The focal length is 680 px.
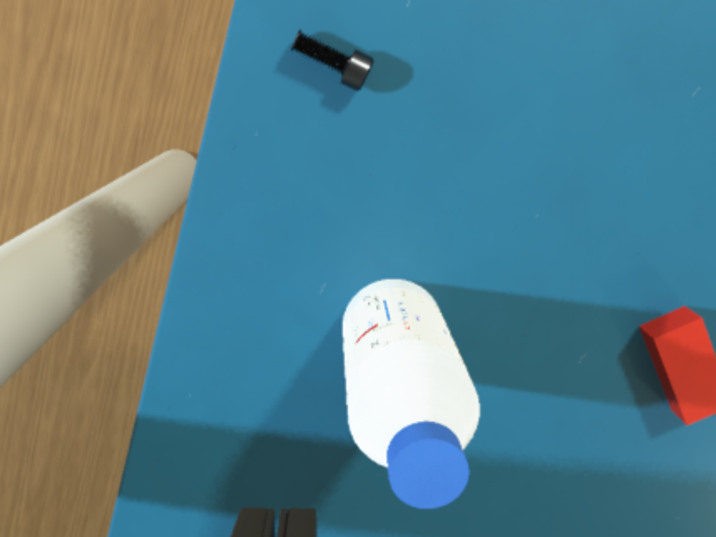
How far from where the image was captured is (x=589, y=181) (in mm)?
376

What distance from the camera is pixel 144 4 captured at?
1152 millimetres

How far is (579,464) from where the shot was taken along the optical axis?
1.409 feet

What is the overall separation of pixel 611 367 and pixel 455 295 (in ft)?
0.35

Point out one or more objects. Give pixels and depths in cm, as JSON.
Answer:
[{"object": "bolt", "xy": [337, 59], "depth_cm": 33.7}, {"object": "block", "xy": [686, 365], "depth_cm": 39.1}, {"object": "bottle", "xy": [409, 392], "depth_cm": 27.7}]

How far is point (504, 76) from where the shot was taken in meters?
0.36

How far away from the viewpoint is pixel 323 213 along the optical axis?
0.38m

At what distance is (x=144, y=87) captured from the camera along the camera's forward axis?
3.911ft

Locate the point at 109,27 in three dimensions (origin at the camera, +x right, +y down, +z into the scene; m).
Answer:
(-0.429, -0.416, 1.160)

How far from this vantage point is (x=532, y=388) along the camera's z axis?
41.3 cm

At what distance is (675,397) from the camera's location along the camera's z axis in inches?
15.72

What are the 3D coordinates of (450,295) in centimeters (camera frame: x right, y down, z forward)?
(5.3, 1.5, 39.2)
